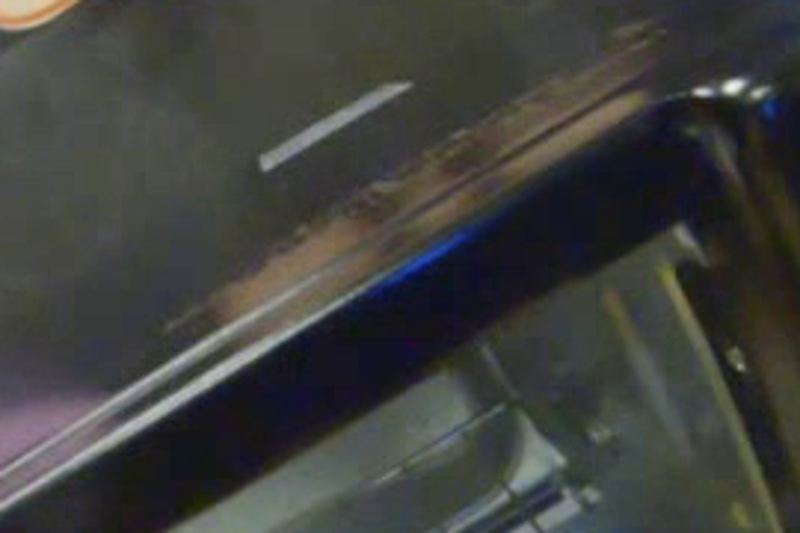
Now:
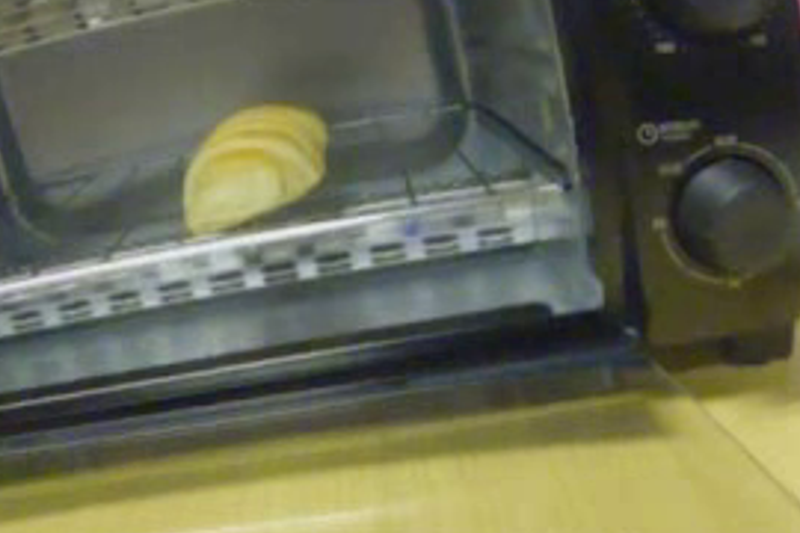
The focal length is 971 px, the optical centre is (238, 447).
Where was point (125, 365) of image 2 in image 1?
out of view
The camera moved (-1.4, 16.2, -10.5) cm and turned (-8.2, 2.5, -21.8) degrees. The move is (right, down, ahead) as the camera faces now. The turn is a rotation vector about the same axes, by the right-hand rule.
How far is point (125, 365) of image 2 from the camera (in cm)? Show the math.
Match in image 1: out of view, so can't triangulate
Estimated depth ≈ 32.9 cm
